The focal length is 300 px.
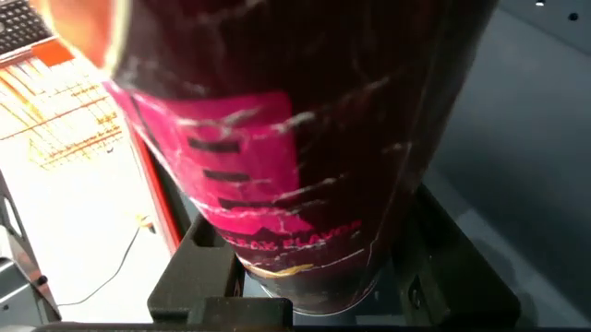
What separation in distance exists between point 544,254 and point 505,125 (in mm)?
90

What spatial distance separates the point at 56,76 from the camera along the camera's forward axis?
22.59 inches

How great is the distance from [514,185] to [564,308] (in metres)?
0.07

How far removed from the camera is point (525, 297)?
152 mm

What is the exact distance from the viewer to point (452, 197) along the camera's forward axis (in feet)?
0.60

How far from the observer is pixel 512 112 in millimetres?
213

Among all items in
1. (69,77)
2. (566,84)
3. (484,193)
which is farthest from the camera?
(69,77)

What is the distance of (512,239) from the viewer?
0.17m

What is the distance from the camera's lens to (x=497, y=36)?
251mm

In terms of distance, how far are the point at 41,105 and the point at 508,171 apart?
773 mm

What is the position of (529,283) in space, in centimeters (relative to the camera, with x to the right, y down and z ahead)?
(12.1, 6.1, 15.5)

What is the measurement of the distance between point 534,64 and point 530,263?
0.526ft

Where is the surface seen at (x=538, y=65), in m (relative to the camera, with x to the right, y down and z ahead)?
(0.188, -0.077, 0.230)

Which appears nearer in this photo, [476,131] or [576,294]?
[576,294]

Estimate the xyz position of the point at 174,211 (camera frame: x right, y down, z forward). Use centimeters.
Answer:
(-7.4, 2.9, 18.7)

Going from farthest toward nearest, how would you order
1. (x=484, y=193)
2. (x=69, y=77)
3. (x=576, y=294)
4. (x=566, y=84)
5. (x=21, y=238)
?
(x=69, y=77), (x=21, y=238), (x=566, y=84), (x=484, y=193), (x=576, y=294)

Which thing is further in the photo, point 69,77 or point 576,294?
point 69,77

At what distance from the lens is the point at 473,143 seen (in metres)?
0.20

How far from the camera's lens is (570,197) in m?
0.18

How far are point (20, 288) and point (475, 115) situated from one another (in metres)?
0.47

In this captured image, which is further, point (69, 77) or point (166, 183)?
point (69, 77)

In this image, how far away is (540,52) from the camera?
0.771ft
